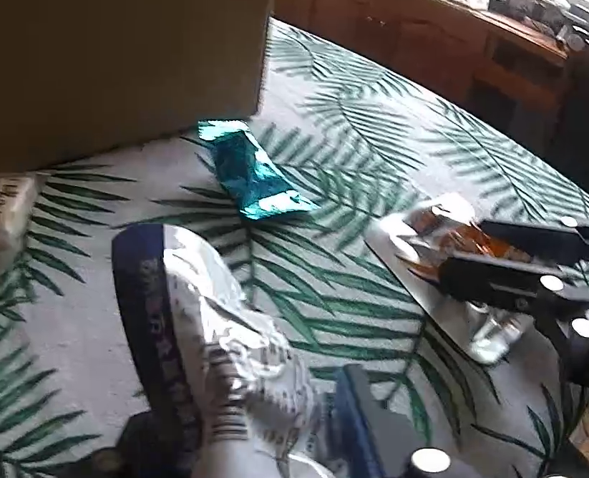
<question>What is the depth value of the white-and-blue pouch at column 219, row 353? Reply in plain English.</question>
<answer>It's 3.0 in away.</answer>
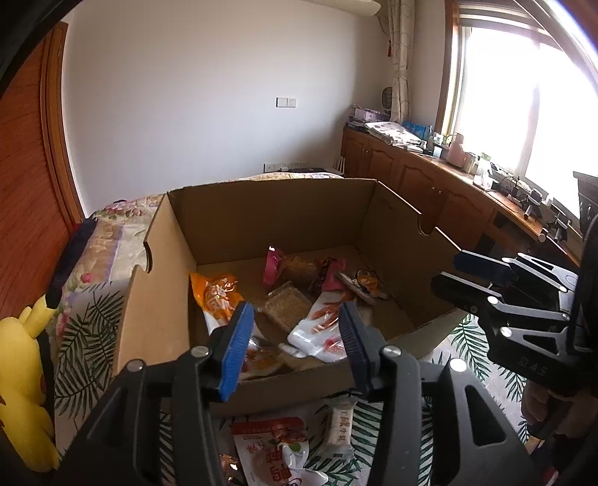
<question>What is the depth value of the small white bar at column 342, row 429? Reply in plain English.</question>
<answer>It's 6.1 in away.</answer>
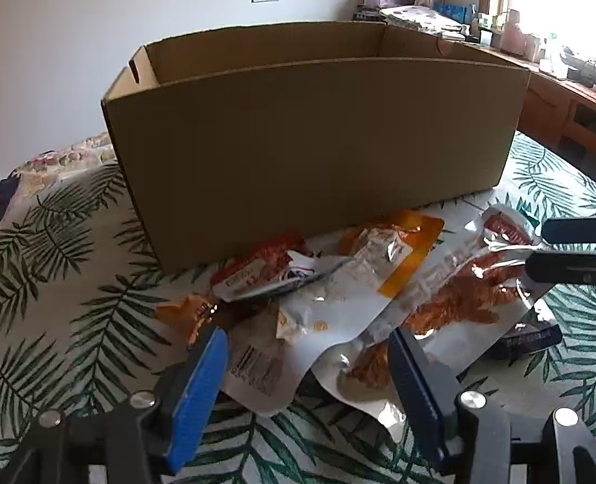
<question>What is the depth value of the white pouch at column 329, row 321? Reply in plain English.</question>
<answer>It's 6.0 in away.</answer>
